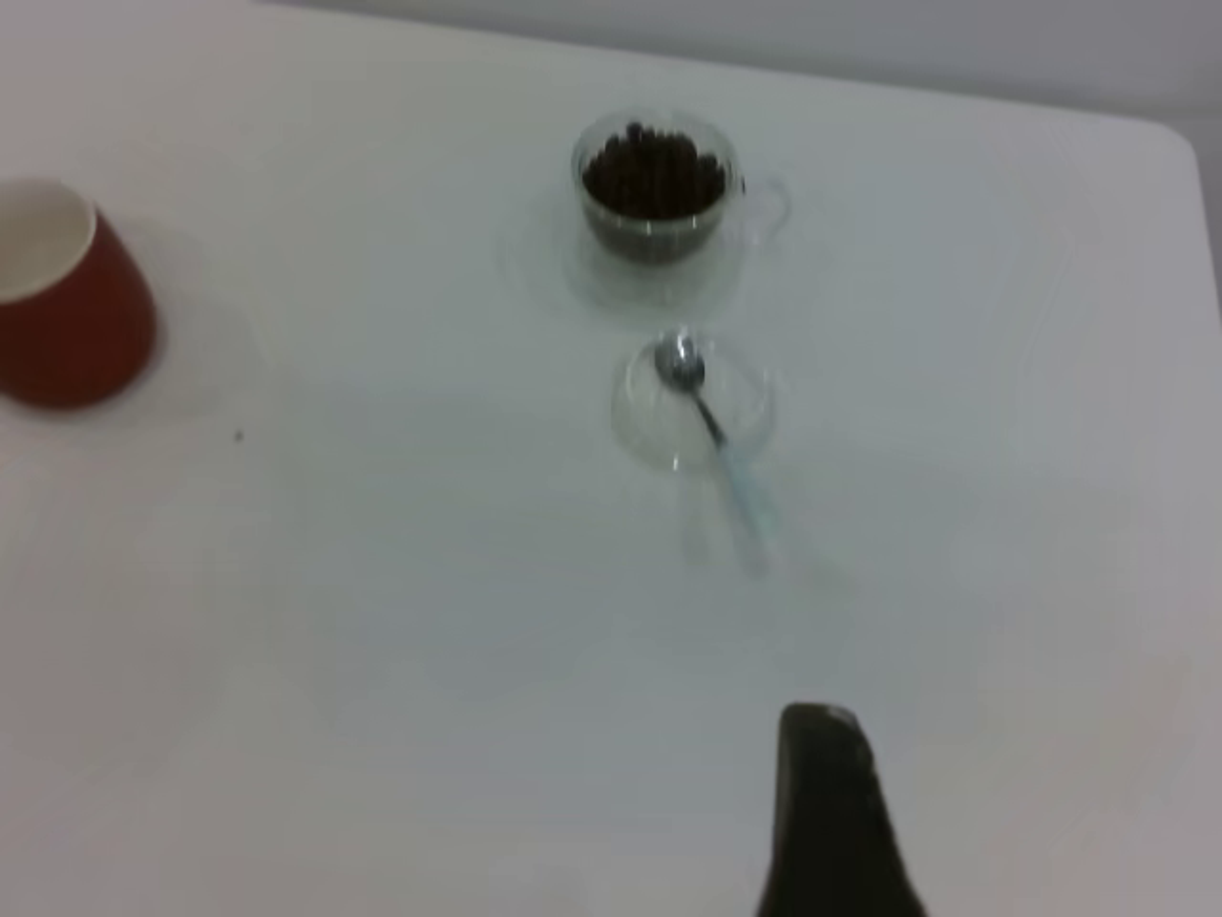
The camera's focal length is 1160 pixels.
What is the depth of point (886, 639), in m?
0.53
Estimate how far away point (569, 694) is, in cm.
51.3
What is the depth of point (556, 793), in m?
0.49
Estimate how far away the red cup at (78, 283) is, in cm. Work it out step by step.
Real size ≈ 9.9 cm
Endpoints: (78, 193), (78, 405)
Size in pixels = 405 − 193 = 212 px
Distance from the camera = focal length × real size / size in pixels = 1160 × 9.9 / 212 = 54.2 cm
